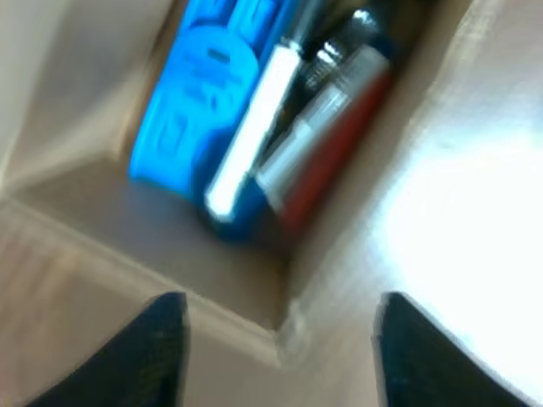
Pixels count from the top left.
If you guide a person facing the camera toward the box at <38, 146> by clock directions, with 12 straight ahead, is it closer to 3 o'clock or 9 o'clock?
3 o'clock

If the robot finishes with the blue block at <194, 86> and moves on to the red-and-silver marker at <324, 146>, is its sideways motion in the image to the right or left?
right

